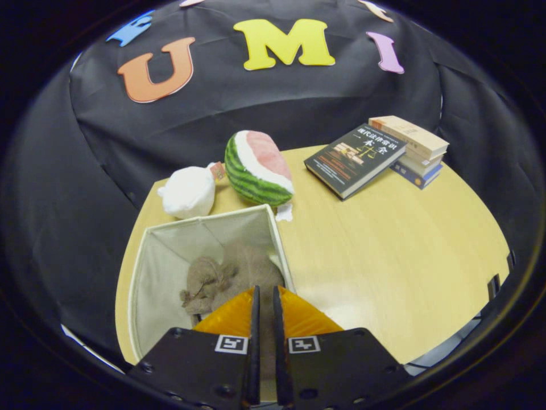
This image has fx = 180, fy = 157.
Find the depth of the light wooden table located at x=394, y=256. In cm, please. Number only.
29.2
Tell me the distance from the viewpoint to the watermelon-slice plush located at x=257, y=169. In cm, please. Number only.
38.0
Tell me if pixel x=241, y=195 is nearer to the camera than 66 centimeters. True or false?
True
